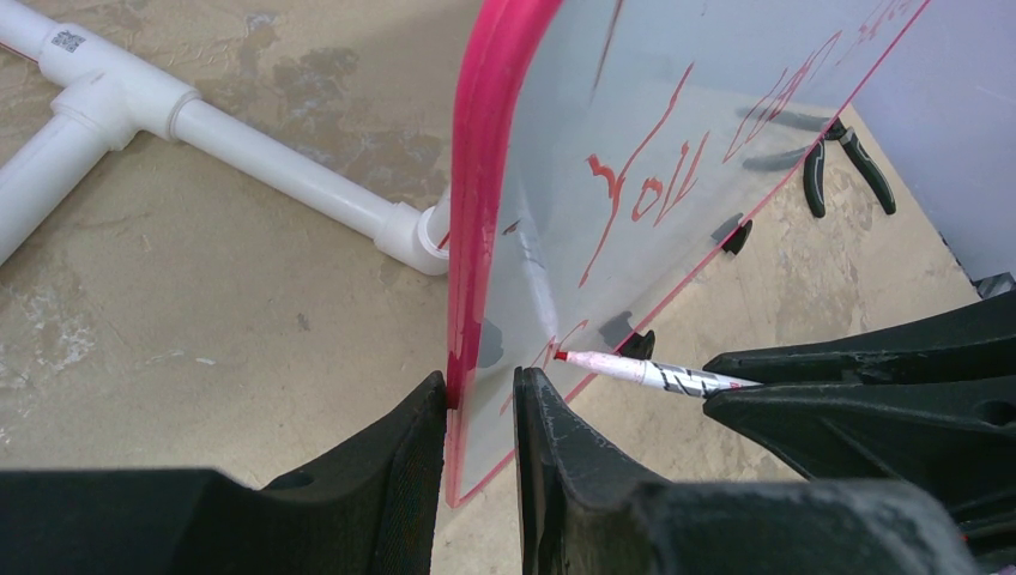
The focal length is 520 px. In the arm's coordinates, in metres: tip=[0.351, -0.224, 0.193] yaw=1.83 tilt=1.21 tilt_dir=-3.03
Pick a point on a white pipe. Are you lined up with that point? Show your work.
White pipe: pixel (58, 156)
Going straight down, the gripper lands at: (488, 376)
Gap right in the image ≈ -0.179 m
Gap up in the image ≈ 0.120 m
Image right, in the arm's axes = (cos(yaw), sin(yaw)) = (cos(1.83), sin(1.83)) = (-0.256, 0.967)
Image up, in the arm's axes = (-sin(yaw), cos(yaw)) = (-0.967, -0.256)
Move = gap right · image right + gap up · image up = -0.179 · (-0.256, 0.967) + 0.120 · (-0.967, -0.256) = (-0.070, -0.204) m
New position = tip + move = (0.351, -0.224) + (-0.070, -0.204) = (0.281, -0.428) m
Length of the move = √((-0.070)² + (-0.204)²) = 0.216 m
Lined up (within 0.02 m)? 0.216 ≥ 0.02, so no
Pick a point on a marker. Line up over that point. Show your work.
Marker: pixel (700, 383)
Going straight down, the gripper lands at: (488, 376)
Gap right in the image ≈ 0.084 m
Gap up in the image ≈ 0.005 m
Image right, in the arm's axes = (cos(yaw), sin(yaw)) = (cos(1.83), sin(1.83)) = (-0.256, 0.967)
Image up, in the arm's axes = (-sin(yaw), cos(yaw)) = (-0.967, -0.256)
Move = gap right · image right + gap up · image up = 0.084 · (-0.256, 0.967) + 0.005 · (-0.967, -0.256) = (-0.026, 0.080) m
New position = tip + move = (0.351, -0.224) + (-0.026, 0.080) = (0.325, -0.144) m
Length of the move = √((-0.026)² + 0.080²) = 0.084 m
Already lined up (within 0.02 m)? 0.084 ≥ 0.02, so no
